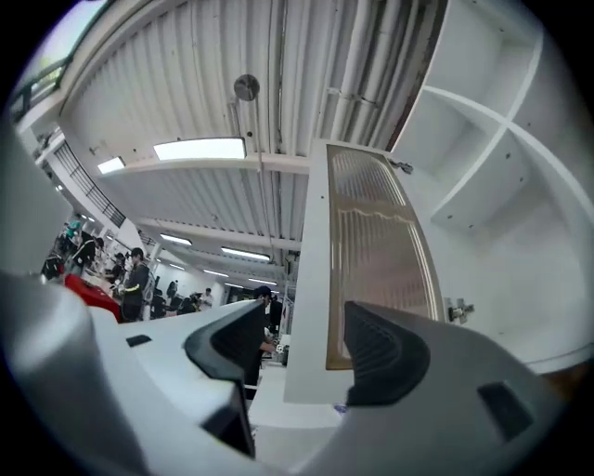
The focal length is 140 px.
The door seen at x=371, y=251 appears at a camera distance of 21.3cm.
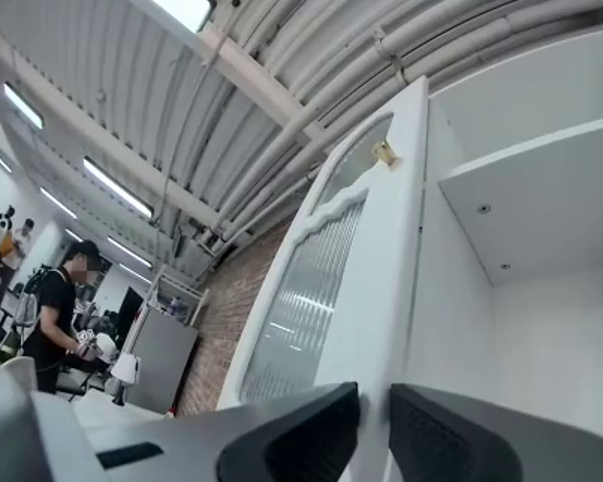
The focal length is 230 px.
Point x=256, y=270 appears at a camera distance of 175.3cm.
